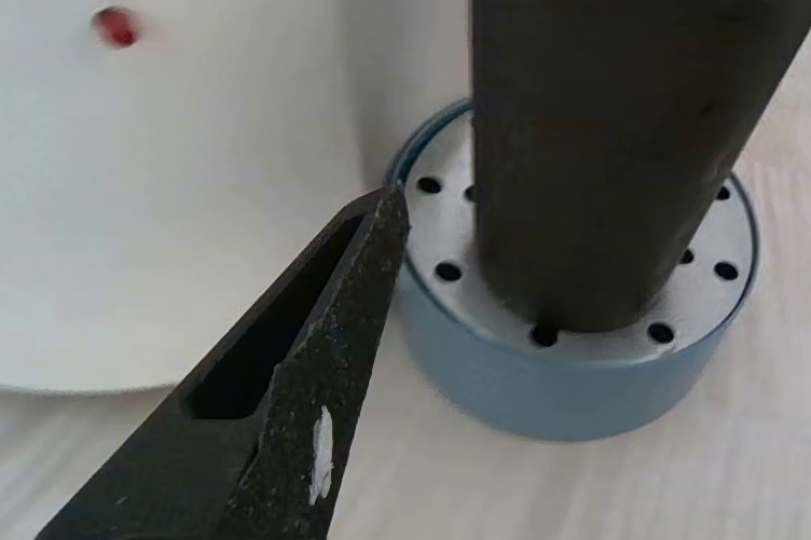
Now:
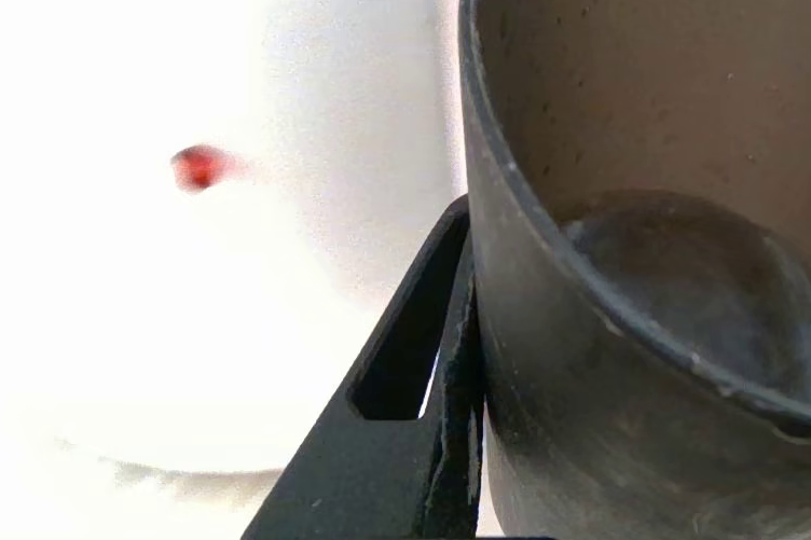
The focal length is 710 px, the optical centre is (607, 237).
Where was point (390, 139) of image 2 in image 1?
[293, 3]
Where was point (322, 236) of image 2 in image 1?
[236, 103]
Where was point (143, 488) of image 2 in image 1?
[56, 421]
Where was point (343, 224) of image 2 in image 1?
[254, 91]
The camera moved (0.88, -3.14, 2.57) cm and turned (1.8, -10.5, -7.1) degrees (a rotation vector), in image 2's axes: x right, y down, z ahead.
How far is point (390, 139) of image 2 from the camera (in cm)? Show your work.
In image 1: (293, 3)
Lens distortion: small
With the camera's turn undone = (293, 3) rotated by (-1.8, 10.5, 7.1) degrees = (468, 13)
Disparity in y = 13 − 139 = -126 px
Pixels from centre = 13 − 237 = -224 px
Depth = (focal length × move down − pixels from centre × move ahead) / disparity = (710 × (-3.14) − (-224) × 2.57) / (-126) = (-2229.4 − (-575.68)) / (-126) = -1653.72 / (-126) = 13.1 cm
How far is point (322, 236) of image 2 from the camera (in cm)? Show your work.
In image 1: (236, 103)
Lens distortion: small
With the camera's turn undone = (236, 103) rotated by (-1.8, 10.5, 7.1) degrees = (406, 101)
Disparity in y = 101 − 236 = -135 px
Pixels from centre = 101 − 237 = -136 px
Depth = (focal length × move down − pixels from centre × move ahead) / disparity = (710 × (-3.14) − (-136) × 2.57) / (-135) = (-2229.4 − (-349.52)) / (-135) = -1879.88 / (-135) = 13.9 cm
